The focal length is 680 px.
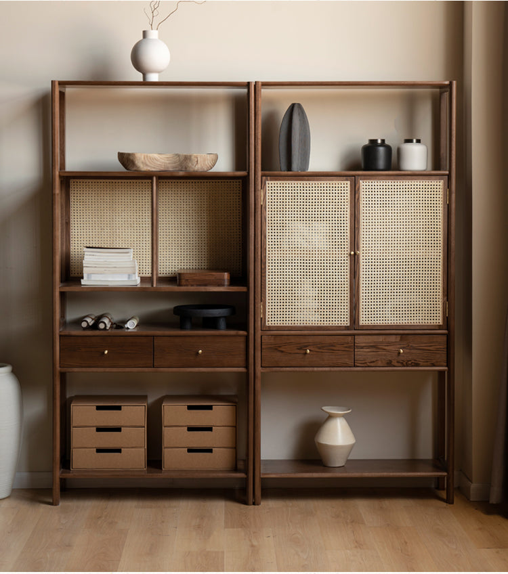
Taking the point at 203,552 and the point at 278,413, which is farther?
the point at 278,413

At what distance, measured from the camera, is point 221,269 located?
3.55m

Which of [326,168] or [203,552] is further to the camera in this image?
[326,168]

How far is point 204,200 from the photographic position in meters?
3.53

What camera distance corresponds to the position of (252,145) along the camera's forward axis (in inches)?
125

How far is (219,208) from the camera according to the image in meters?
3.54

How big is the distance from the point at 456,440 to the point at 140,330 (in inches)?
70.2

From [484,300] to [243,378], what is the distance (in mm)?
1296

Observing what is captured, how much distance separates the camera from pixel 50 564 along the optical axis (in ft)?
8.83

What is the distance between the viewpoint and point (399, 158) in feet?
11.1

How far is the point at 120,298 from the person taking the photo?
11.7 feet

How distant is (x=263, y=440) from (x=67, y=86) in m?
2.08

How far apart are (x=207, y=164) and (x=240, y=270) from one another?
61cm

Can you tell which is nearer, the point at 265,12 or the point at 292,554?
the point at 292,554

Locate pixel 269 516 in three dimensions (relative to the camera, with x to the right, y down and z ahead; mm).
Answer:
(71, 1073, 3174)

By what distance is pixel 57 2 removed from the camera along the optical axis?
3457 millimetres

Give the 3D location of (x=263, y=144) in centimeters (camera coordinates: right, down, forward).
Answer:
(5, -74, 353)

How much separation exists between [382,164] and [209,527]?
1.90 metres

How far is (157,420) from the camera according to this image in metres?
3.59

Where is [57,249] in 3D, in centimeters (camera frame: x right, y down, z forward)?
(-93, -18, 320)

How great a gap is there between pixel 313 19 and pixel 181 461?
235 cm
